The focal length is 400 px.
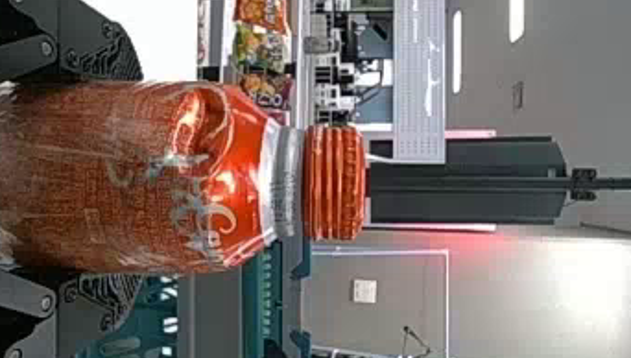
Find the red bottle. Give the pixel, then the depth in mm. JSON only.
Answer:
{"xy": [111, 178], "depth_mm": 123}

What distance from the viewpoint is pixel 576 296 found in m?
2.17

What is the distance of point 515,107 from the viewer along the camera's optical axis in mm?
3905

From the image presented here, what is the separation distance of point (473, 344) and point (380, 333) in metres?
0.49

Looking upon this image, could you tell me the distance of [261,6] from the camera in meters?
1.55

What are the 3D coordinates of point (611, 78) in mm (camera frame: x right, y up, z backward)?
(1856, 634, -2610)

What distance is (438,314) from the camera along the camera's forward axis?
224.5 cm

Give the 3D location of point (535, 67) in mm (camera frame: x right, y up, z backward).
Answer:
(1908, 973, -3571)

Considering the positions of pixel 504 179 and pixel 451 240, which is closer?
pixel 504 179

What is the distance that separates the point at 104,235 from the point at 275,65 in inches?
61.32

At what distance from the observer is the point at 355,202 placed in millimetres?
137

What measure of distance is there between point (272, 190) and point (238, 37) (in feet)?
4.98

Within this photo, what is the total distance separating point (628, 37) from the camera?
248.7 cm

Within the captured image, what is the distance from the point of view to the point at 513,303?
7.217ft

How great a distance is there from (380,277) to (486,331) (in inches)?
24.31

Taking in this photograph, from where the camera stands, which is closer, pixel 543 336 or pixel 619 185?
pixel 619 185

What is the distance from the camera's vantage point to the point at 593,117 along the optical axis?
277.8 cm
